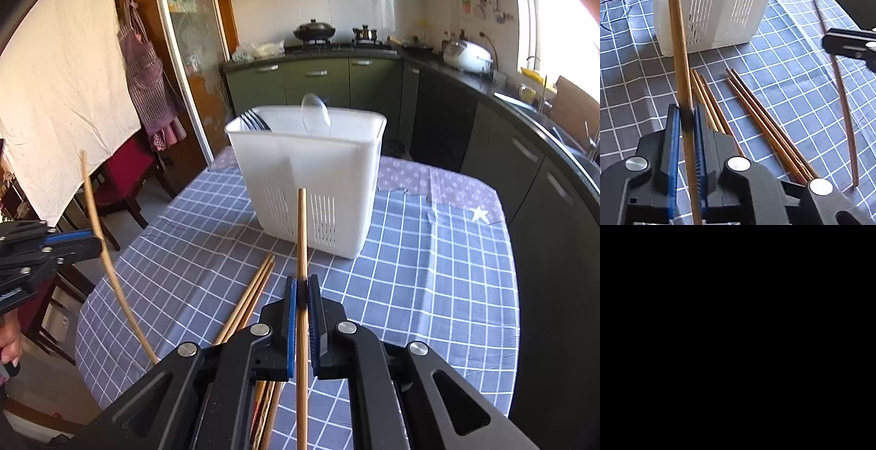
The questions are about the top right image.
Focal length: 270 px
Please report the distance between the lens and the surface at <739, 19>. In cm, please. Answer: 31.1 cm
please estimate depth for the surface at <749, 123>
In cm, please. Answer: 31.1 cm
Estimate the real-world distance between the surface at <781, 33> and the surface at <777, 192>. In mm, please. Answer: 354 mm
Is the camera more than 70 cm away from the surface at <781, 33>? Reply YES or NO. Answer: NO
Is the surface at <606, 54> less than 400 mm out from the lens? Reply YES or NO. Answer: YES
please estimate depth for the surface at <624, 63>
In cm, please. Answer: 30.4 cm
